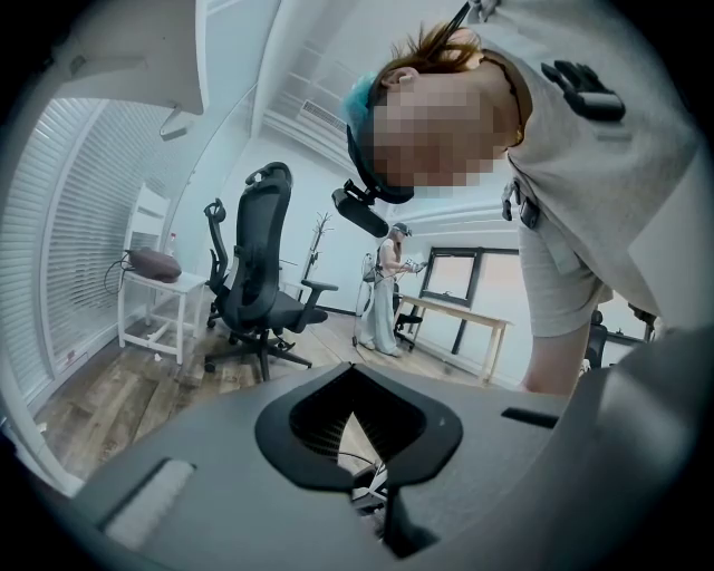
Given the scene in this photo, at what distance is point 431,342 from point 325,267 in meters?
2.321

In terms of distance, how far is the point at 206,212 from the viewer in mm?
990

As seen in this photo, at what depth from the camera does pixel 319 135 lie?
7.313 feet

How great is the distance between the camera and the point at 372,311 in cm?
195.3

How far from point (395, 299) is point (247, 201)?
220.0cm

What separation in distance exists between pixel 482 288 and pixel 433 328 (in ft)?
3.494

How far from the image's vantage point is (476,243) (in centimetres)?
236.2

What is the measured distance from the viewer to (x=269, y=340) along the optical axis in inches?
44.48

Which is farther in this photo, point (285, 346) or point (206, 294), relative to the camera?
point (206, 294)

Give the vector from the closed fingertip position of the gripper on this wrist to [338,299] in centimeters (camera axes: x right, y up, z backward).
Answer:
(-32.6, -35.1, -321.0)

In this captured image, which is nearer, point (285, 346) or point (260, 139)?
point (285, 346)

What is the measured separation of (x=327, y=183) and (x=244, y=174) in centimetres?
145.9

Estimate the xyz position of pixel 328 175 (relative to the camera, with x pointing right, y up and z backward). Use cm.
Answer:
(-49.8, 199.0, -292.5)

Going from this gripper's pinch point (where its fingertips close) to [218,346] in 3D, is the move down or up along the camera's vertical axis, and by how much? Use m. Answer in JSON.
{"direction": "down", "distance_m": 0.413}

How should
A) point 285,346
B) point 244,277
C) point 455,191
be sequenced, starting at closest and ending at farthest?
1. point 244,277
2. point 285,346
3. point 455,191

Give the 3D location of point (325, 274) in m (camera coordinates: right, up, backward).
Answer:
(-0.544, 0.079, -3.094)

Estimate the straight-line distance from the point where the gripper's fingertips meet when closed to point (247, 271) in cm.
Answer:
82.5

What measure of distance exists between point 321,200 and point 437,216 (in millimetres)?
2019

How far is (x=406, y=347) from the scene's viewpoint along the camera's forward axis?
235.5 cm

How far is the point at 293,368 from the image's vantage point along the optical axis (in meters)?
1.054

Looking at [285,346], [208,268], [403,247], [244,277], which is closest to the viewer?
[244,277]

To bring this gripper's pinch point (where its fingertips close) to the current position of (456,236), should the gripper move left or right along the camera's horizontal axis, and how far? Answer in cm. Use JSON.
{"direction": "right", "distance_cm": 169.6}

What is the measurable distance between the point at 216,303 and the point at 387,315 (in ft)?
5.223

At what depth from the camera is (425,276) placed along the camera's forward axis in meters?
3.079

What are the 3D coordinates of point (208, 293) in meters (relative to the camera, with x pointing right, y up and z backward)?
(-1.924, -0.195, -1.807)

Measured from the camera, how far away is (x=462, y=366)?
6.291 ft

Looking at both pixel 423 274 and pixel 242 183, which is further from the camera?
pixel 423 274
